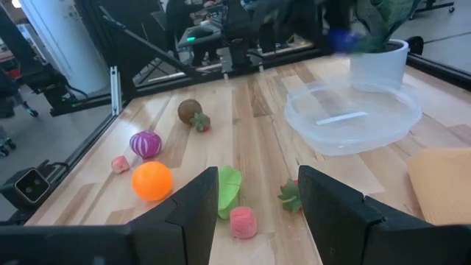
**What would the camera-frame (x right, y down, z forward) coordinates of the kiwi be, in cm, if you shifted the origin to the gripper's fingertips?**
(-10.5, -7.3, 38.0)

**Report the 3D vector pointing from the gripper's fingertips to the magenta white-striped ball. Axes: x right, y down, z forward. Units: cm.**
(-16.6, -0.7, 29.9)

